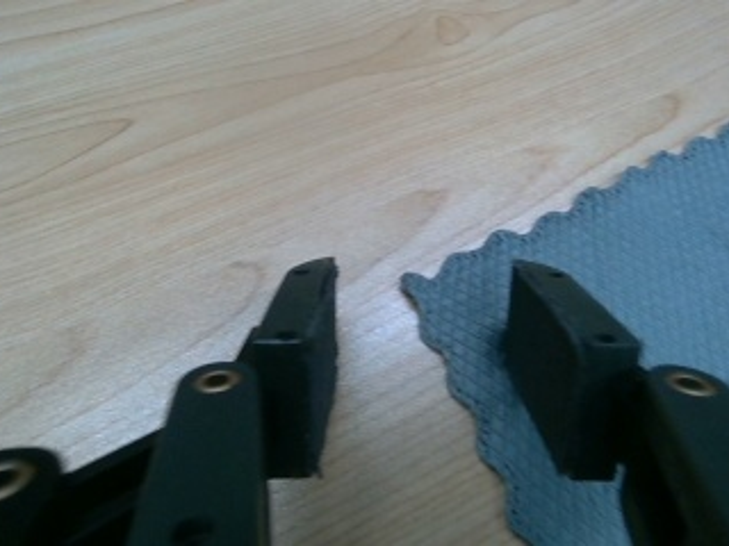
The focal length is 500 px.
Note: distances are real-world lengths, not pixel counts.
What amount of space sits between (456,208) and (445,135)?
0.03 m

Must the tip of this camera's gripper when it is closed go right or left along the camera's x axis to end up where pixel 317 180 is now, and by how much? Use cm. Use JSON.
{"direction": "left", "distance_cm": 2.5}

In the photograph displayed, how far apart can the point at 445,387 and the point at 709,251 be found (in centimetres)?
7.8

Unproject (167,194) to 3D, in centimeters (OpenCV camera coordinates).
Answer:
(-5.2, -2.1, 13.2)

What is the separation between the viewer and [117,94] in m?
0.15

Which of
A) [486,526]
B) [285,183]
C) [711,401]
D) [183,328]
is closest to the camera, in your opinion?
[711,401]

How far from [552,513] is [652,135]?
110 millimetres

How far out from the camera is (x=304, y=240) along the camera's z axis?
12.5 centimetres

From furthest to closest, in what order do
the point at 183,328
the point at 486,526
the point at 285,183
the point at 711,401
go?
the point at 285,183
the point at 183,328
the point at 486,526
the point at 711,401

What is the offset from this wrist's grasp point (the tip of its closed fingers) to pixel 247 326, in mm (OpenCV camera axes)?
(-39, 5, 0)

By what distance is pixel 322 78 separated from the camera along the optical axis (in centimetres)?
15.4

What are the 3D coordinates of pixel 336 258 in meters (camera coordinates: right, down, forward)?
(-0.007, -0.004, 0.122)

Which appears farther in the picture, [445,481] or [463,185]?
[463,185]

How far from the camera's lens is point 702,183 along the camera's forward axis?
0.435 ft

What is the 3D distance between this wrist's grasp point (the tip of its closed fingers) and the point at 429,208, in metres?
0.03

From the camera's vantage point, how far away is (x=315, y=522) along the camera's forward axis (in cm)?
9.4

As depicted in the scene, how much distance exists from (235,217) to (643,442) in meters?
0.10

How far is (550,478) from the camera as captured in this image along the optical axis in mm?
92

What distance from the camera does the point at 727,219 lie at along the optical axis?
0.13 metres

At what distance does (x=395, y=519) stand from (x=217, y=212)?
0.08m

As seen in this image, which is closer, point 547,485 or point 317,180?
point 547,485

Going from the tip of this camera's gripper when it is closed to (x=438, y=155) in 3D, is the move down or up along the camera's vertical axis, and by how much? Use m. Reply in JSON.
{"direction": "up", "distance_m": 0.040}

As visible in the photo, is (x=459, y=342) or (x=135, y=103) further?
(x=135, y=103)

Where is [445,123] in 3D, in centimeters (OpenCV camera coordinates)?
(2.4, -4.4, 14.4)

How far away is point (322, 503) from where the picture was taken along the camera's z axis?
9.5cm

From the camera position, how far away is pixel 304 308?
0.265 feet
